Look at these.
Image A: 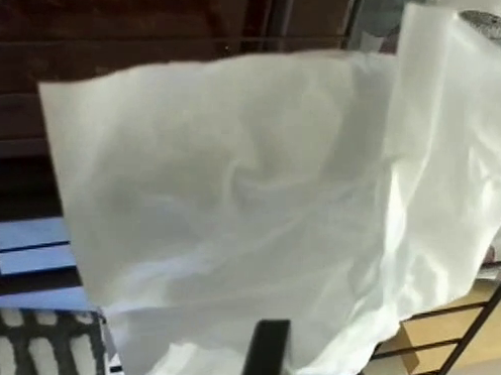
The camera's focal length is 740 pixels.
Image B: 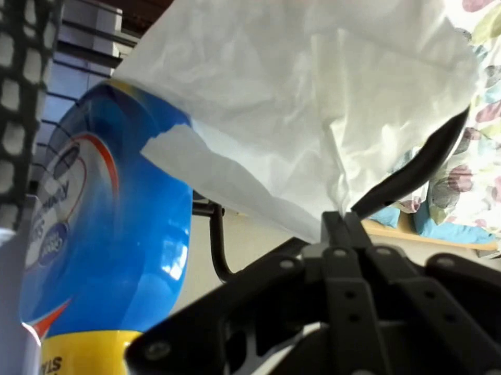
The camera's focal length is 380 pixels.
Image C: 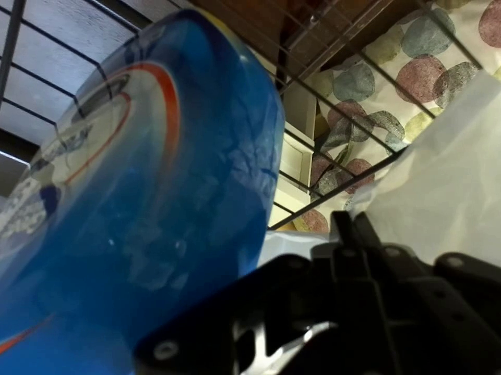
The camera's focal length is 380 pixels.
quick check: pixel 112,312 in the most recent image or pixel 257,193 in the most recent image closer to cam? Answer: pixel 112,312 in the most recent image
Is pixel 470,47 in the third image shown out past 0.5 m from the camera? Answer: yes
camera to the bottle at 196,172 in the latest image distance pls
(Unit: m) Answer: 0.118
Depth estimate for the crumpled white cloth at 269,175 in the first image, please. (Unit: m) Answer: 0.169
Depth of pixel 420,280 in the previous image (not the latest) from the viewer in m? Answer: 0.101
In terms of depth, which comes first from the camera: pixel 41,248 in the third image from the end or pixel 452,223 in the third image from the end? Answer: pixel 452,223 in the third image from the end
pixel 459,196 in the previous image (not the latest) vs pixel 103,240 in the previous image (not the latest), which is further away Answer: pixel 459,196 in the previous image (not the latest)
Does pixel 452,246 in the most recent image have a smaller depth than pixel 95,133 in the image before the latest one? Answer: yes
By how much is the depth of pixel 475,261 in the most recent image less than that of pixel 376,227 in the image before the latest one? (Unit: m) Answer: 1.441
